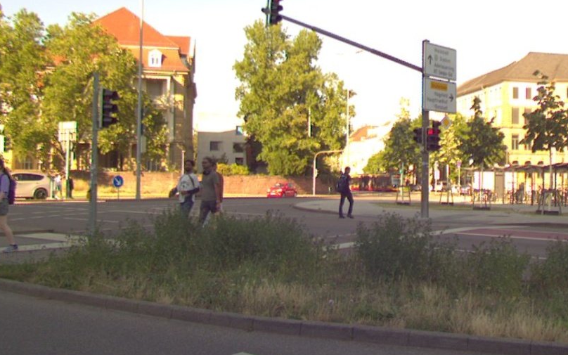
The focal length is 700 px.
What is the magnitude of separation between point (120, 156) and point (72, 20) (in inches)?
579

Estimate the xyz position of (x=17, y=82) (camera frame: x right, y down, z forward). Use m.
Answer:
(-26.27, -9.31, 73.37)

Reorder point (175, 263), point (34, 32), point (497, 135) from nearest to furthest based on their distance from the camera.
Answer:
point (175, 263) → point (497, 135) → point (34, 32)

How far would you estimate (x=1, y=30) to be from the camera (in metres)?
74.1

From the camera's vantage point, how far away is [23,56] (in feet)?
242

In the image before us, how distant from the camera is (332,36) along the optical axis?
2060cm

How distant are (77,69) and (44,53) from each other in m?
7.16

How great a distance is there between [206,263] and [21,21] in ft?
245

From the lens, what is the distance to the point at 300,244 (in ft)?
33.6

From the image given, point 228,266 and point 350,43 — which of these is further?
point 350,43

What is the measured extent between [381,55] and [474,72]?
4.23 m

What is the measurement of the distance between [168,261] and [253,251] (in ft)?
4.04

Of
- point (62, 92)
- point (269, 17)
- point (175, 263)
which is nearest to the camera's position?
point (175, 263)

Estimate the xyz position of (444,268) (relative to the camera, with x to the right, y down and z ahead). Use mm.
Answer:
(2030, 1109, 8655)

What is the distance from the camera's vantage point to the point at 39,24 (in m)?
80.0

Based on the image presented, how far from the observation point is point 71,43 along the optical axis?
75.8 metres

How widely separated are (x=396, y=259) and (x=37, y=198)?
3739 centimetres

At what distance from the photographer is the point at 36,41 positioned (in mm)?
80097

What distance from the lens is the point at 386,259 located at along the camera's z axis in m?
8.51

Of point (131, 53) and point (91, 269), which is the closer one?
point (91, 269)

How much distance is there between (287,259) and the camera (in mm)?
9703

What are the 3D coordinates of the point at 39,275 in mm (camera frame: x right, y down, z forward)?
(-3212, 1257, 9811)
